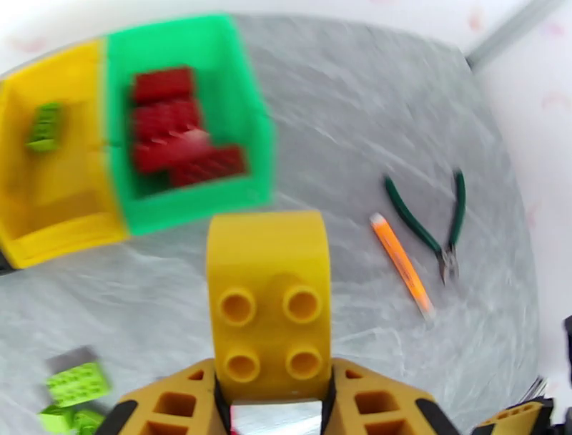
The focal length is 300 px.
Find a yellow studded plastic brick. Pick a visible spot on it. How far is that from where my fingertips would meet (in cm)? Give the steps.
Where the fingertips would meet: at (284, 371), depth: about 9.0 cm
Yellow studded plastic brick: at (267, 259), depth: about 7.0 cm
Ahead = object depth - fingertip depth = 7.0 - 9.0 = -2.0 cm
Right of the fingertips: about -0.5 cm
Down from the fingertips: about -4.0 cm
Distance = sqrt(ahead^2 + right^2 + down^2) = sqrt((-2.0)^2 + (-0.5)^2 + (-4.0)^2) = 4.5 cm
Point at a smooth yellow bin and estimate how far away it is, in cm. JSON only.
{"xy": [58, 204], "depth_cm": 22.6}
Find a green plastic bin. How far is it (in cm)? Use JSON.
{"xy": [201, 43], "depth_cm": 24.4}
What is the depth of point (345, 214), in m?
0.30
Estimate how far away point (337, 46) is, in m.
0.35
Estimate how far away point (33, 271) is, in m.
0.21
